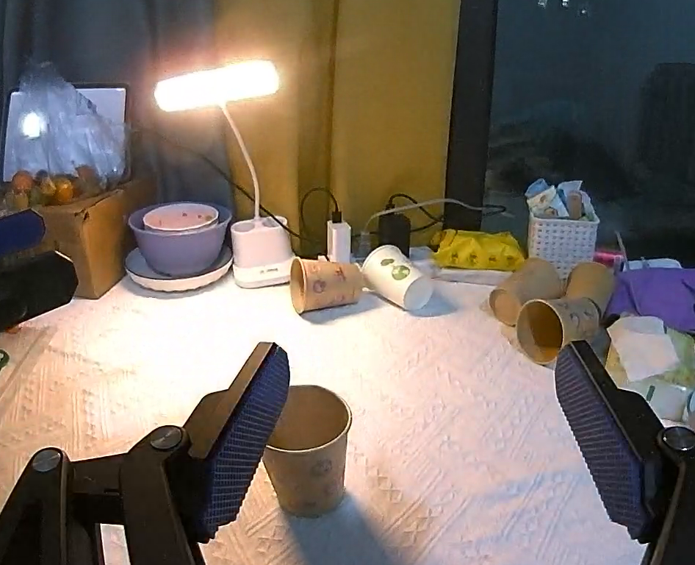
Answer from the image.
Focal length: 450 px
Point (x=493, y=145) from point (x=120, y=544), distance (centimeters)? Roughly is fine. 74 centimeters
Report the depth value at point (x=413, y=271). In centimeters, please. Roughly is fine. 59 centimeters
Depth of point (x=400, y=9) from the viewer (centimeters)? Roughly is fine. 54 centimeters
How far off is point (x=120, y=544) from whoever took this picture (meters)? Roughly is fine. 0.27 meters
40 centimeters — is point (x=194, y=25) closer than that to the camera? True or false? False
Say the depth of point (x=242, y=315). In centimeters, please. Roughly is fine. 59 centimeters
